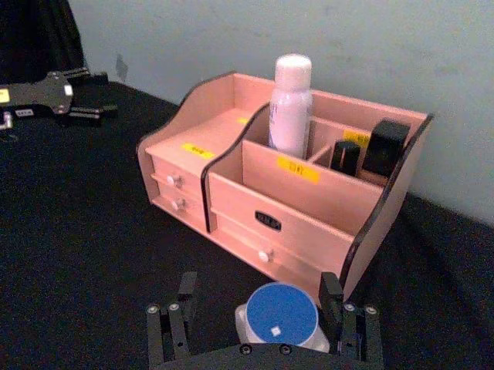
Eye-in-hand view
- farther from viewpoint the blue lid vs the rounded cap at (294, 67): The rounded cap
- 3D dist the blue lid at (282, 311) to the rounded cap at (294, 67): 21.5 cm
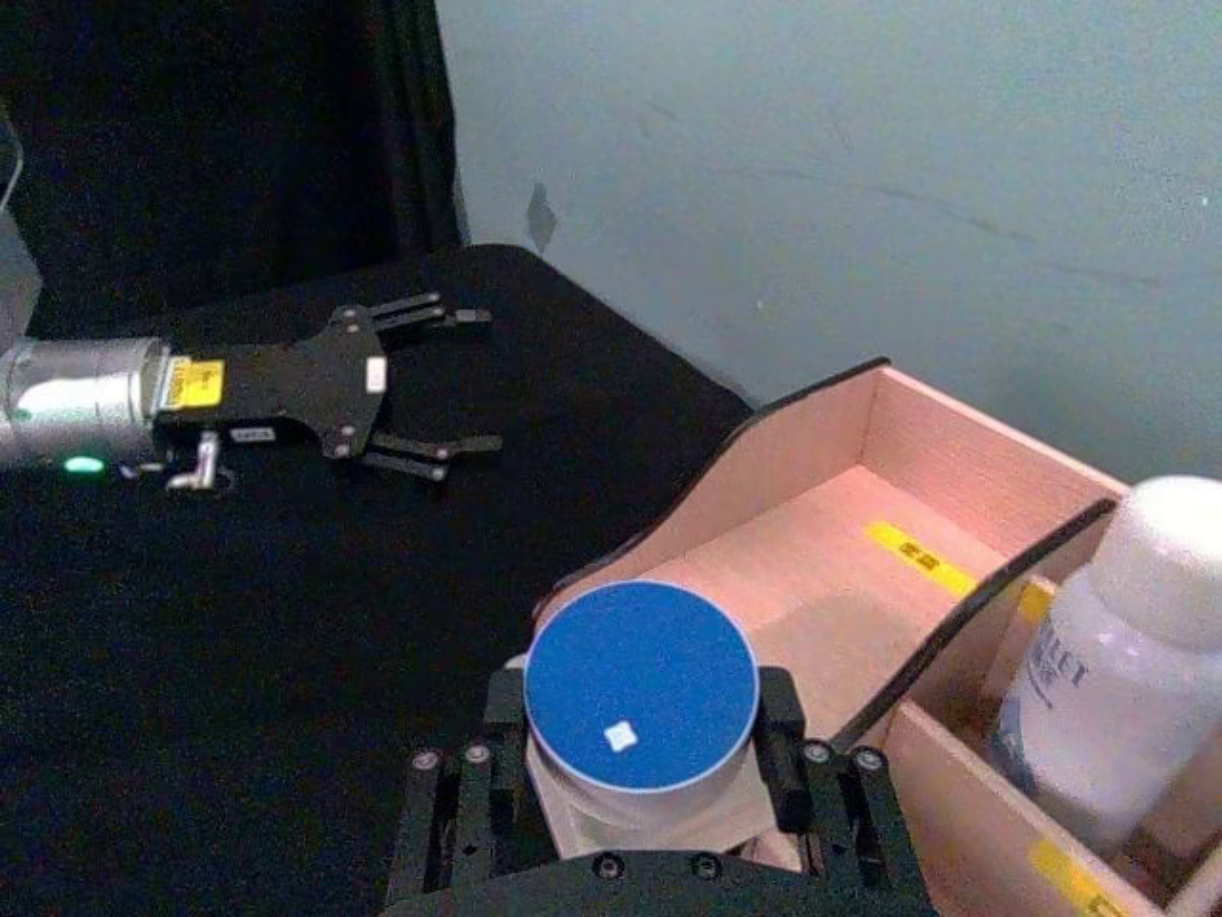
- 3D dist the blue lid at (642, 679) to the rounded cap at (1156, 568): 12.0 cm
